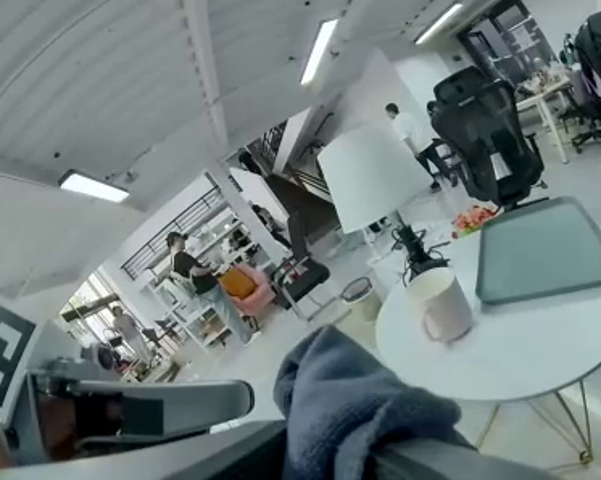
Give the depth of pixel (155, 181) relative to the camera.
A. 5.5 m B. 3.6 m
B. 3.6 m
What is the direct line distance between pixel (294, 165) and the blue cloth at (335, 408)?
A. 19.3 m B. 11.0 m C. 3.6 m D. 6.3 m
D. 6.3 m
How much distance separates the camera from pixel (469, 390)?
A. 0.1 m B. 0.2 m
B. 0.2 m
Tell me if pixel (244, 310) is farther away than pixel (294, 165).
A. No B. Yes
A. No
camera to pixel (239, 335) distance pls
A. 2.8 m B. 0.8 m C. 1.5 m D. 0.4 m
A. 2.8 m
